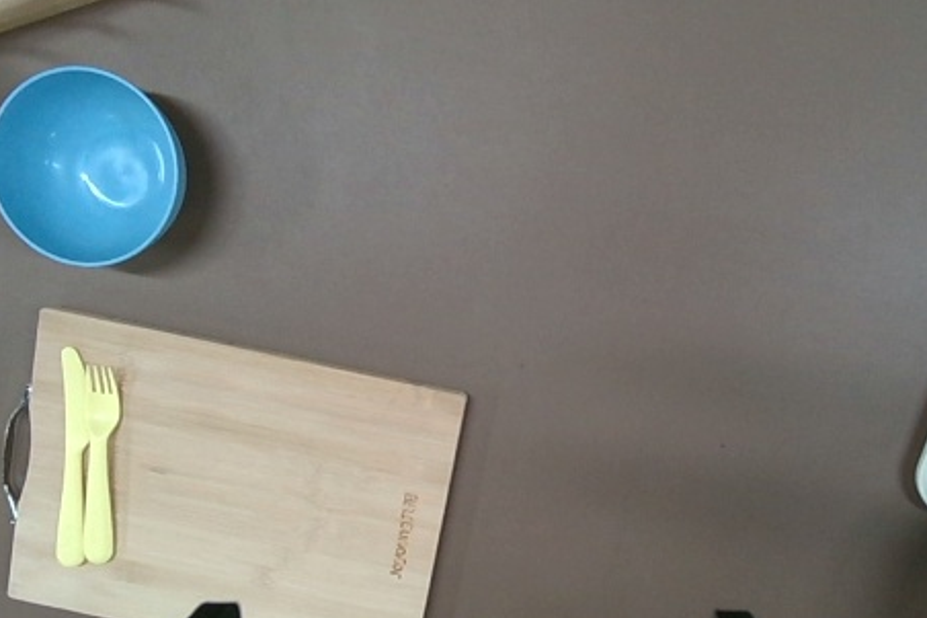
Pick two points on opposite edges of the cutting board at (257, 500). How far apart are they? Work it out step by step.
Physical span ≈ 32.5 cm
Edge pixels: (30, 454), (438, 537)
Span in pixels = √((438 − 30)² + (537 − 454)²) = 416 px
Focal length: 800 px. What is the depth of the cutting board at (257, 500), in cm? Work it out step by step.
Distance = focal length × physical span / span in pixels = 800 × 32.5 / 416 = 62.5 cm
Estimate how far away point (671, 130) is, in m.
0.588
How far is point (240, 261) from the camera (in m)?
0.604
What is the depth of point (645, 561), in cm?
63.2
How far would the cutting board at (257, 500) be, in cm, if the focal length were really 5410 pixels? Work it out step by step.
Distance = focal length × physical span / span in pixels = 5410 × 32.5 / 416 = 422.7 cm
